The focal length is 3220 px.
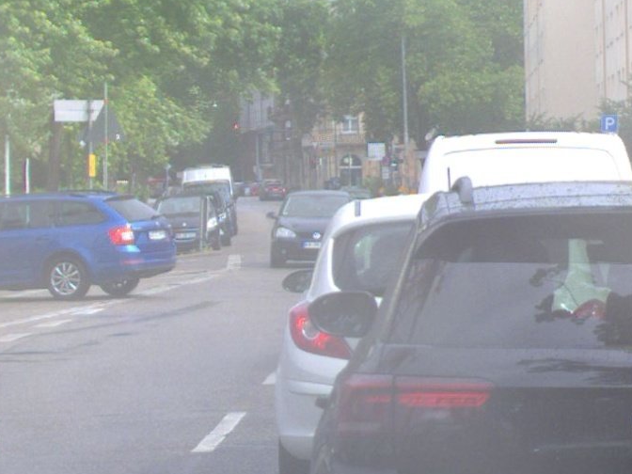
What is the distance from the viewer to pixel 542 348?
7.93m

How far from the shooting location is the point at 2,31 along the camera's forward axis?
64.5m

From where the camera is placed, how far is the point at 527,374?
7.98 m

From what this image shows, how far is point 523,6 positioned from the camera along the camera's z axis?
16039 mm

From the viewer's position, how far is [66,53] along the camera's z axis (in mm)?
63826
